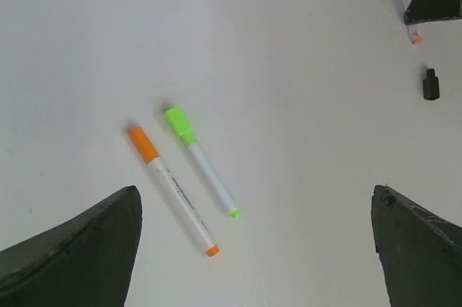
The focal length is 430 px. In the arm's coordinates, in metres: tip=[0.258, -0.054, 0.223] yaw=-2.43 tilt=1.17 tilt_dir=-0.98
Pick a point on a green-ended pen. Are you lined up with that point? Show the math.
Green-ended pen: at (178, 121)
Spot straight below the gripper: (186, 232)
Offset right in the image ≈ -0.011 m
Offset up in the image ≈ 0.091 m
Image right, in the arm's axes = (cos(yaw), sin(yaw)) = (cos(-2.43), sin(-2.43)) = (-0.757, -0.653)
Image up, in the arm's axes = (-sin(yaw), cos(yaw)) = (0.653, -0.757)
Move = offset right * image right + offset up * image up = -0.011 * (-0.757, -0.653) + 0.091 * (0.653, -0.757) = (0.068, -0.062) m
Goal = tip + move = (0.258, -0.054) + (0.068, -0.062) = (0.326, -0.116) m
Length of the move = sqrt(0.068^2 + (-0.062)^2) = 0.092 m
Lined up (within 0.02 m)? 0.092 >= 0.02, so no
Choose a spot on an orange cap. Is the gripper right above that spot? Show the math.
Orange cap: at (137, 135)
Spot straight below the gripper: (186, 232)
Offset right in the image ≈ -0.045 m
Offset up in the image ≈ 0.077 m
Image right, in the arm's axes = (cos(yaw), sin(yaw)) = (cos(-2.43), sin(-2.43)) = (-0.757, -0.653)
Image up, in the arm's axes = (-sin(yaw), cos(yaw)) = (0.653, -0.757)
Move = offset right * image right + offset up * image up = -0.045 * (-0.757, -0.653) + 0.077 * (0.653, -0.757) = (0.084, -0.029) m
Goal = tip + move = (0.258, -0.054) + (0.084, -0.029) = (0.342, -0.083) m
Length of the move = sqrt(0.084^2 + (-0.029)^2) = 0.089 m
Lined up (within 0.02 m)? 0.089 >= 0.02, so no
